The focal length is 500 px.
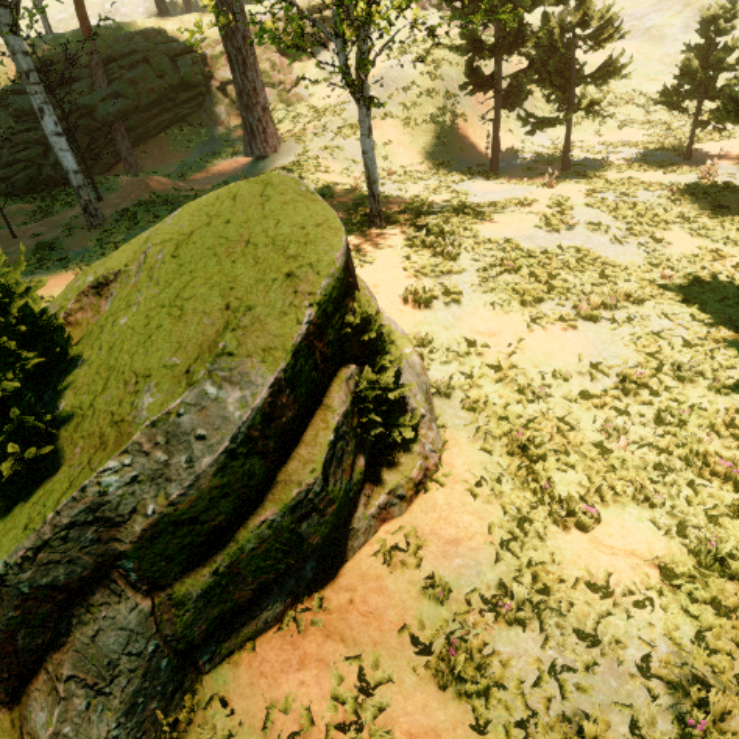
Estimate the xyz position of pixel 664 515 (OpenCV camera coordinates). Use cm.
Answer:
(465, 228, 834)

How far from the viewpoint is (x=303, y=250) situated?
20.7ft

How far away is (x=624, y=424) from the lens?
32.1 feet

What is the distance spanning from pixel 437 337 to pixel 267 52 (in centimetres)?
3248

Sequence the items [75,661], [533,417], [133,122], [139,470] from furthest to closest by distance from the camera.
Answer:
[133,122], [533,417], [75,661], [139,470]

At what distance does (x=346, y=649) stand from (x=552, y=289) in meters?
9.62

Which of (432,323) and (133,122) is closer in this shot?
(432,323)

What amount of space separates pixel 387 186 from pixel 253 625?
19755 millimetres

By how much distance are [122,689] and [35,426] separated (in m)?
3.20

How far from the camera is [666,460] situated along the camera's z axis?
364 inches

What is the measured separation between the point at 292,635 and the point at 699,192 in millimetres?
20804

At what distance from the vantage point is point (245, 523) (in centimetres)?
601

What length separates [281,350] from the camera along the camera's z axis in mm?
5725

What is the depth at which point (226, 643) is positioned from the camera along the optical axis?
6.73m

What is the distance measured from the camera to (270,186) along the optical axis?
25.0 ft

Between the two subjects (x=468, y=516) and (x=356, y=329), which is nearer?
(x=356, y=329)

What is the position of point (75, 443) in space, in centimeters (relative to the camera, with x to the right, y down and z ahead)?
(-337, 84, 559)

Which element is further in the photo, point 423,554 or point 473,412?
point 473,412

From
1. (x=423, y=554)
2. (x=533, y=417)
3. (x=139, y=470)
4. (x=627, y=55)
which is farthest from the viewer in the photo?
(x=627, y=55)

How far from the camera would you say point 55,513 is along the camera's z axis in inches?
196

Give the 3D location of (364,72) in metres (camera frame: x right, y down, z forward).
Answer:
(-0.15, -7.40, 11.96)

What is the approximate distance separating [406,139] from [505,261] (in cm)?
1625

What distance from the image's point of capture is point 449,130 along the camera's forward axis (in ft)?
88.5
